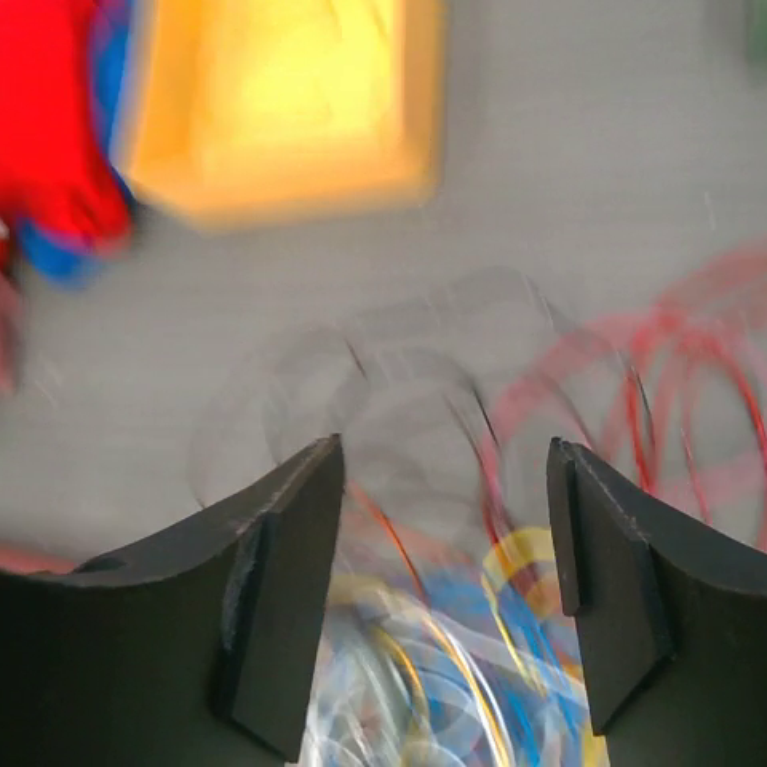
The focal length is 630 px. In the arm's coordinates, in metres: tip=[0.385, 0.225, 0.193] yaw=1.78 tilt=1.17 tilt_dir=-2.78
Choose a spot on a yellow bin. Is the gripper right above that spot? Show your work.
Yellow bin: pixel (270, 107)
Spot straight below the gripper: (573, 505)
Error right in the picture ≈ -0.177 m
Error up in the picture ≈ 0.252 m
Picture right, in the arm's axes = (cos(yaw), sin(yaw)) = (cos(1.78), sin(1.78)) = (-0.208, 0.978)
Picture up, in the arm's axes = (-sin(yaw), cos(yaw)) = (-0.978, -0.208)
Move = error right × picture right + error up × picture up = -0.177 × (-0.208, 0.978) + 0.252 × (-0.978, -0.208) = (-0.210, -0.226) m
New position = tip + move = (0.385, 0.225) + (-0.210, -0.226) = (0.175, -0.001) m
Length of the move = √((-0.210)² + (-0.226)²) = 0.309 m
Lined up (within 0.02 m)? 0.309 ≥ 0.02, so no
